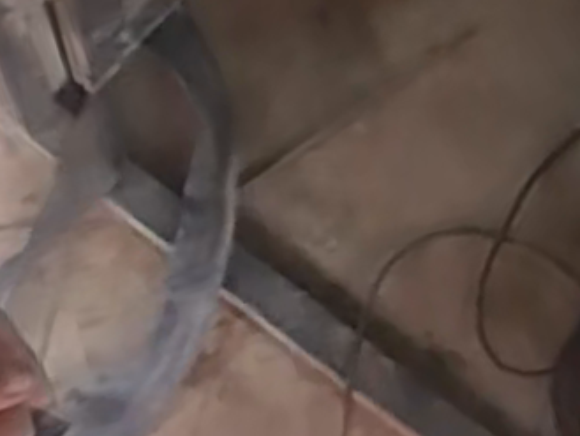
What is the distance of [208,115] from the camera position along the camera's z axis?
1320 mm

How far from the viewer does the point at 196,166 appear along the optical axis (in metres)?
1.298

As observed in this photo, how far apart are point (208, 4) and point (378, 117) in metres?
0.222

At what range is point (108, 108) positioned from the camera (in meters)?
1.319

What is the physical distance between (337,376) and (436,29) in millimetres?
403

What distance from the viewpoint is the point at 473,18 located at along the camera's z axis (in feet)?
4.578

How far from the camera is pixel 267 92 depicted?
1338mm

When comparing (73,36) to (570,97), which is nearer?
(73,36)

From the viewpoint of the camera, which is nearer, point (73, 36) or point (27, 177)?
point (73, 36)

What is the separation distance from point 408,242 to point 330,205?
0.088 meters

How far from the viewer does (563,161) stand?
4.437 ft

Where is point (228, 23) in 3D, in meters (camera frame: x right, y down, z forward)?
(-0.067, -0.212, 1.365)

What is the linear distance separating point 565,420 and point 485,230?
20.9cm

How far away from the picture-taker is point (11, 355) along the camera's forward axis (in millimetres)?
569

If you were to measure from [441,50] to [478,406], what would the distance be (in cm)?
39.1

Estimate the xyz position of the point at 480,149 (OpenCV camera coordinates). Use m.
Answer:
(0.201, -0.073, 1.344)

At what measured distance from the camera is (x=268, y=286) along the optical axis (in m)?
1.269

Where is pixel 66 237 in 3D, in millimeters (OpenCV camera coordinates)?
(-234, 20, 1298)

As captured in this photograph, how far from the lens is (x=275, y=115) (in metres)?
1.332

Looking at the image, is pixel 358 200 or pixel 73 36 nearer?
pixel 73 36

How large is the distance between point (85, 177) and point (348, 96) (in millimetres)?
293
